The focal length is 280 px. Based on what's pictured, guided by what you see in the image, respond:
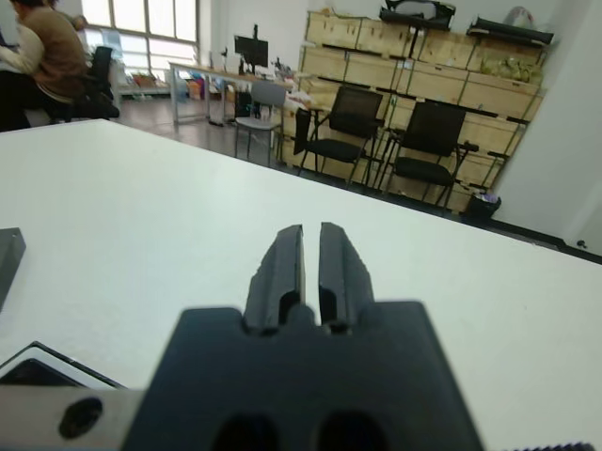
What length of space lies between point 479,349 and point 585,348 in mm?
158

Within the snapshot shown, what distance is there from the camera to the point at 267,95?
9.221 ft

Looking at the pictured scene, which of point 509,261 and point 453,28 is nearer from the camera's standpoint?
point 509,261

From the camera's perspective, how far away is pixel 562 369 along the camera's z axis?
295 millimetres

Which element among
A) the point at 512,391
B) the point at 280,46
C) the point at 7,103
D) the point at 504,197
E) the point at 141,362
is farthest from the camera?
the point at 280,46

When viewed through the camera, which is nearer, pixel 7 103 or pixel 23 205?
pixel 23 205

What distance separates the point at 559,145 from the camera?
210.6 cm

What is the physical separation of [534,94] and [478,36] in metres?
0.714

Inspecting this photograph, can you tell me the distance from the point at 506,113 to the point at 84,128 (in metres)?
2.797

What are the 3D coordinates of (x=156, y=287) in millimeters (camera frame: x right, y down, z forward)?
(-165, 50, 299)

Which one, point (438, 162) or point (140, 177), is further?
point (438, 162)

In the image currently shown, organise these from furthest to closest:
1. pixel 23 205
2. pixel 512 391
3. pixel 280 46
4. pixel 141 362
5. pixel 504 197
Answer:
1. pixel 280 46
2. pixel 504 197
3. pixel 23 205
4. pixel 512 391
5. pixel 141 362

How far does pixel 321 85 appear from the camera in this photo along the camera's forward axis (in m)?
3.047

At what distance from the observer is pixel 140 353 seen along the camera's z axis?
232 mm

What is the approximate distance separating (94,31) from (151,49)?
2.620ft

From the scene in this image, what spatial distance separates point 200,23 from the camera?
14.051 ft

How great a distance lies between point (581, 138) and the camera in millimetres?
2019

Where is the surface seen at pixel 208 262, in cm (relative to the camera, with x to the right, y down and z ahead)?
(-12.8, 2.7, 35.1)

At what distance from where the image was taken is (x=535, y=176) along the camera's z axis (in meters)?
2.236

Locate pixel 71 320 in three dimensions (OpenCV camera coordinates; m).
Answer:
(-0.214, 0.071, 0.246)

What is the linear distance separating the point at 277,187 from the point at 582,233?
9.013 ft

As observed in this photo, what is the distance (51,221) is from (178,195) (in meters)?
0.179

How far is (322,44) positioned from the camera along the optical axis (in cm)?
295.0
